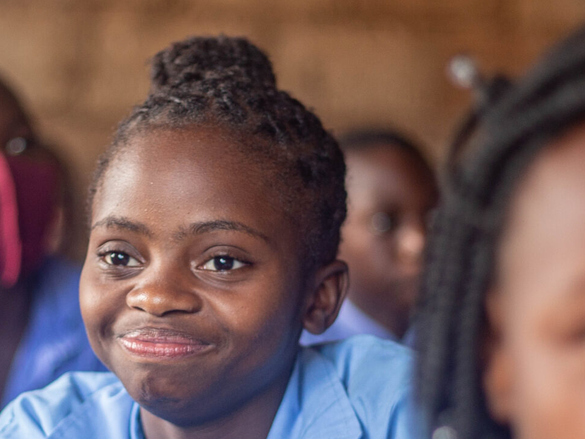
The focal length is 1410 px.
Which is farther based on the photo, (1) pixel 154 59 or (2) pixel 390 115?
(2) pixel 390 115

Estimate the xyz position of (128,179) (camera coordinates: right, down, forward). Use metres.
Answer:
(-0.17, -0.04, 1.47)

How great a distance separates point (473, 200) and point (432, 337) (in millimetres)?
88

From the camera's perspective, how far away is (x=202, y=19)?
4927mm

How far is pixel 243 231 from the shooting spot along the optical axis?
4.71ft

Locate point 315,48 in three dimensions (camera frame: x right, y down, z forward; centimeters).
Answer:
(8, -60, 505)

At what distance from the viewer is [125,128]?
1.53m

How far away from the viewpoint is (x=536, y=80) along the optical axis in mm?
818

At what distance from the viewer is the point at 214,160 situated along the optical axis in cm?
145

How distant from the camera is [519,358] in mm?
777

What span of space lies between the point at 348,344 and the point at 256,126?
0.27m

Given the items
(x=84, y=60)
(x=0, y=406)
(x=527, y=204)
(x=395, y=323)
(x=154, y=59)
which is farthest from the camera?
(x=84, y=60)

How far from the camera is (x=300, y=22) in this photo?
502 centimetres

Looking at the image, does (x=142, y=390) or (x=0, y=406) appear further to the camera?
(x=0, y=406)

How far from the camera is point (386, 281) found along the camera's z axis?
314 cm

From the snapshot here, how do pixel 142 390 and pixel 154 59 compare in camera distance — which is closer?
pixel 142 390

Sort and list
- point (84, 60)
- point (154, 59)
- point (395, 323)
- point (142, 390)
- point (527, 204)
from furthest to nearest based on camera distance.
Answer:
point (84, 60)
point (395, 323)
point (154, 59)
point (142, 390)
point (527, 204)

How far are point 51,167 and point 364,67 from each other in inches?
101

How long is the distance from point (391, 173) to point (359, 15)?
198 cm

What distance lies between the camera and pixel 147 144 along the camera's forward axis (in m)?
1.47

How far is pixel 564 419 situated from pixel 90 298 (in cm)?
79

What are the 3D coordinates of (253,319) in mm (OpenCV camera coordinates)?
(-40, 101, 1432)

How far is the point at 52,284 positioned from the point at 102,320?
1244 mm
